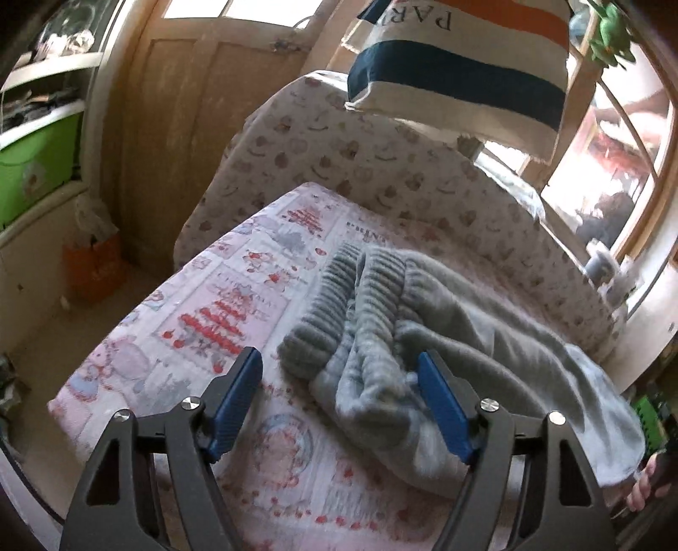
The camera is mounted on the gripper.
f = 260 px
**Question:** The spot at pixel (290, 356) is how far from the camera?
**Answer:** About 116 mm.

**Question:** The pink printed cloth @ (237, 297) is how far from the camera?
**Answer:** About 145 mm.

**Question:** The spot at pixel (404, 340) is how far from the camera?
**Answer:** About 119 mm.

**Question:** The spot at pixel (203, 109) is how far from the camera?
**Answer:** About 530 mm.

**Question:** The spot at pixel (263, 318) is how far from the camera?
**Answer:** About 143 mm.

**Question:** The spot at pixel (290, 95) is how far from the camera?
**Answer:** About 354 mm.

